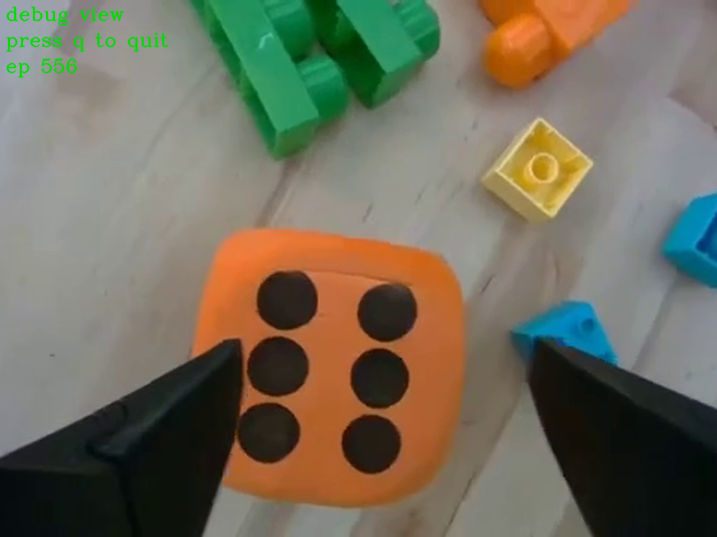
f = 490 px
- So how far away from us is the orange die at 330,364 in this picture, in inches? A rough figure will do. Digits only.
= 5
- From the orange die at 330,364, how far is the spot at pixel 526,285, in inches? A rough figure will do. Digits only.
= 5
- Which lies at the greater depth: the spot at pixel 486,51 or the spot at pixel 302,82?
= spot at pixel 486,51
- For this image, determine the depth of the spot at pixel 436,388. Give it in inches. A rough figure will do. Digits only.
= 6
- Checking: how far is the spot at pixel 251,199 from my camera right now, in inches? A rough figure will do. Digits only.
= 9
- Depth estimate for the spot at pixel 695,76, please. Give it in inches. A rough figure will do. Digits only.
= 10
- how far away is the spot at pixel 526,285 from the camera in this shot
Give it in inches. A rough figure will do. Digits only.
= 9
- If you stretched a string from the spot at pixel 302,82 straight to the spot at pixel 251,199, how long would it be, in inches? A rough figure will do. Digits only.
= 2
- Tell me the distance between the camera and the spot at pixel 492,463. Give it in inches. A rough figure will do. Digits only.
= 9
